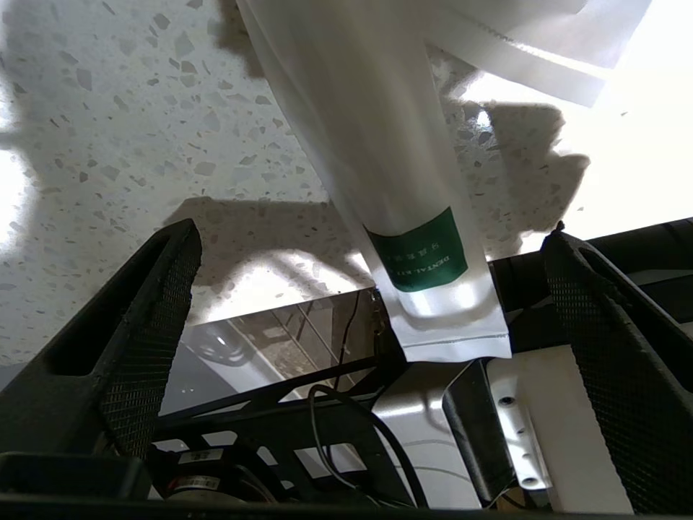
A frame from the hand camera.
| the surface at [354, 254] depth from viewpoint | 0.16 m |
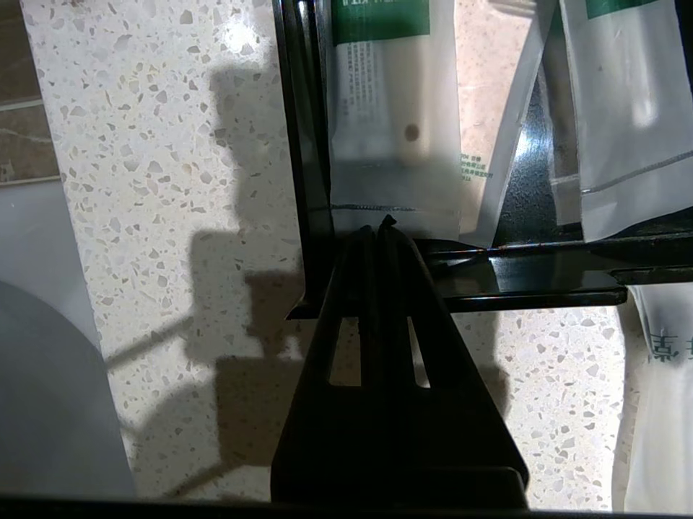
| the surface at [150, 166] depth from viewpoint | 0.18 m |
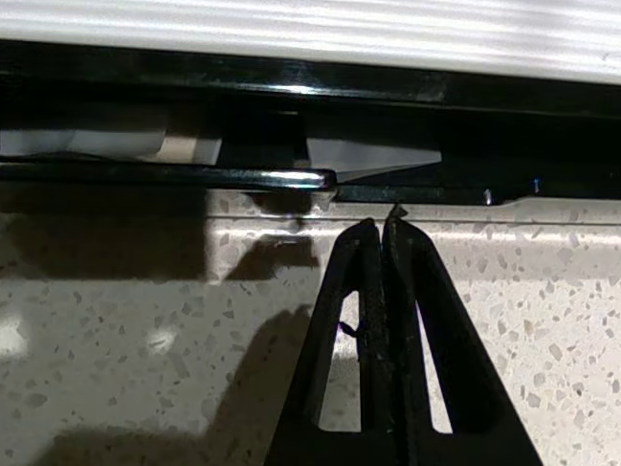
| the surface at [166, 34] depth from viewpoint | 0.12 m |
